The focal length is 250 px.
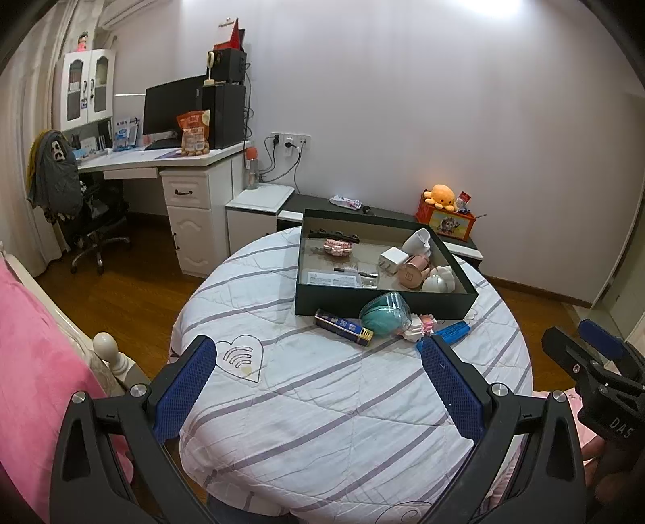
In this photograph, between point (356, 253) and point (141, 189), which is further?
point (141, 189)

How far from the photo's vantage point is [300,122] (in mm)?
1303

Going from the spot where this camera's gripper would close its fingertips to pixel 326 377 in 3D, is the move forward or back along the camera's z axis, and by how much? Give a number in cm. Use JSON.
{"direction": "forward", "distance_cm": 13.1}

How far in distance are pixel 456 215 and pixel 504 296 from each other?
0.937 m

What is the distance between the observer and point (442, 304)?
33.0 cm

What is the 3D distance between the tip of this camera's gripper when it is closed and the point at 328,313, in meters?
0.194

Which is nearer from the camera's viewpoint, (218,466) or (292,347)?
(218,466)

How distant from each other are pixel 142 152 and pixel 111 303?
0.988 m

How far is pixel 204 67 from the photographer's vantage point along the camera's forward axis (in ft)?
3.665

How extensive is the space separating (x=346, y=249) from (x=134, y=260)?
1.702 m

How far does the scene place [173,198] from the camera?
1.104m

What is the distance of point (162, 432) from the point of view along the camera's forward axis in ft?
0.181

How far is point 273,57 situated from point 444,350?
1626 mm

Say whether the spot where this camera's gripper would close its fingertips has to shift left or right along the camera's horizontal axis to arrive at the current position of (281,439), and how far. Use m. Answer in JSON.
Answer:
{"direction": "left", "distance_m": 0.034}

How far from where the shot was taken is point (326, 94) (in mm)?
1182

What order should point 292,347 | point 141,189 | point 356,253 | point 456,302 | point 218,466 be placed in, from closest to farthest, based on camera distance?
1. point 218,466
2. point 292,347
3. point 456,302
4. point 356,253
5. point 141,189

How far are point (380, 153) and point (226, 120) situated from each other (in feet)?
2.950

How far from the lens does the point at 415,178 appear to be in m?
1.379

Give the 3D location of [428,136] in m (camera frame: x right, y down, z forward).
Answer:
(0.660, -0.764, 1.214)

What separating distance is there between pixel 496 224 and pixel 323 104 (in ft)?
4.618

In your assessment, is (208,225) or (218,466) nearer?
(218,466)

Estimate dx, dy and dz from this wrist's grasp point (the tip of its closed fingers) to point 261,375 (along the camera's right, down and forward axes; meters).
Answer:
(-0.060, 0.087, 0.122)

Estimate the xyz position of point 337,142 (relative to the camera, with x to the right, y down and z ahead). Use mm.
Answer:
(126, -732, 1341)

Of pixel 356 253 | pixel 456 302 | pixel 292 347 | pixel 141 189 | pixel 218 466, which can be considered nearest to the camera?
pixel 218 466

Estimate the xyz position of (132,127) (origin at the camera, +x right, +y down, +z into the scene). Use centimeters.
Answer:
(-149.7, -112.2, 137.0)

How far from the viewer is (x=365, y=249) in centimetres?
49.3

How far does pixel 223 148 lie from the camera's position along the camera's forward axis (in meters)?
1.163
